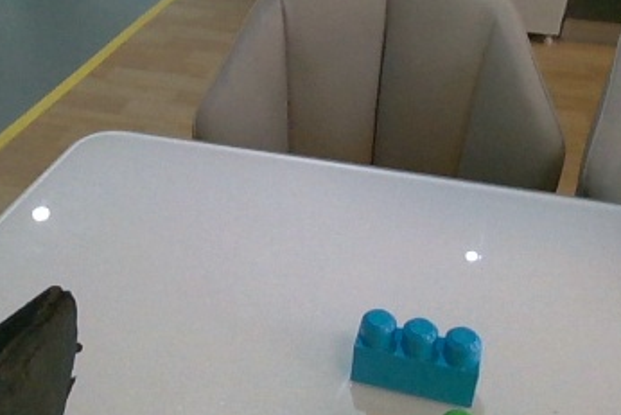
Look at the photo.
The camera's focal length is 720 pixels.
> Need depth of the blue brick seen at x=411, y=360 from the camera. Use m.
0.539m
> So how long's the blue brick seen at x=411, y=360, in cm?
9.4cm
